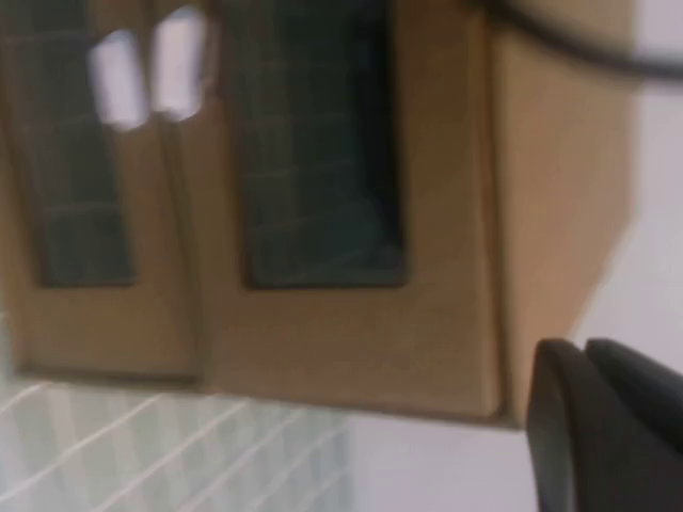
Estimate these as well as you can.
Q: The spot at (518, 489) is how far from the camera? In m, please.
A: It's about 0.616 metres away.
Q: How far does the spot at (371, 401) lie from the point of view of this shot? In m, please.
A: The spot at (371, 401) sits about 0.253 metres away.
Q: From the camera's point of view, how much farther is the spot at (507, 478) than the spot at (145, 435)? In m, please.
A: It's 0.162 metres farther away.
